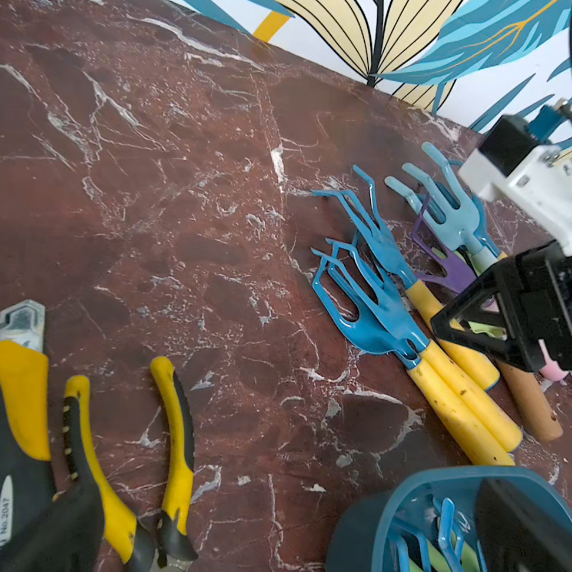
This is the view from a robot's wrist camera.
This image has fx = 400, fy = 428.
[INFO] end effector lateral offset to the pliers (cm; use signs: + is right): -6.2
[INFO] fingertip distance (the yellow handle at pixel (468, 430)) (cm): 25.2
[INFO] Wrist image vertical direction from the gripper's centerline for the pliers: down
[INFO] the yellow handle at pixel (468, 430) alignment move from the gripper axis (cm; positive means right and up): [13.6, -14.6]
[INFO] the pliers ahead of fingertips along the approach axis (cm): 4.8
